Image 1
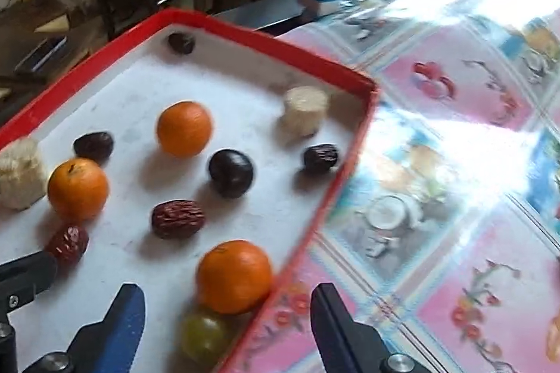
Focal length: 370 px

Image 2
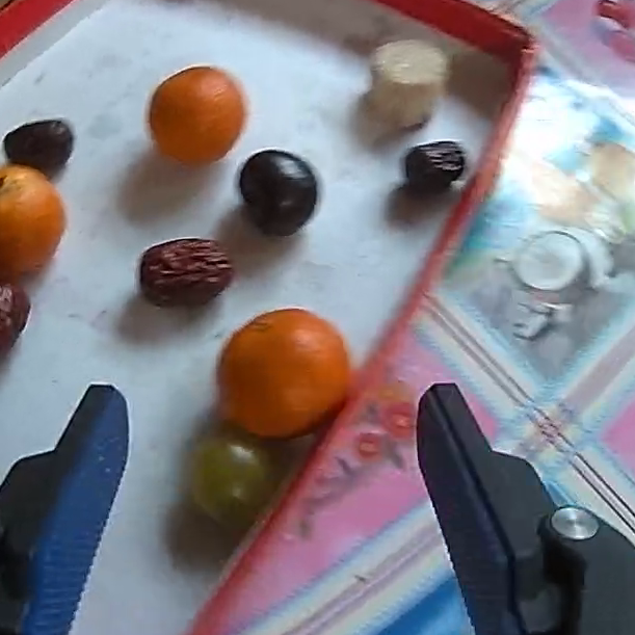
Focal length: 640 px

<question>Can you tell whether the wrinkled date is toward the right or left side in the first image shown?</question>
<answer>left</answer>
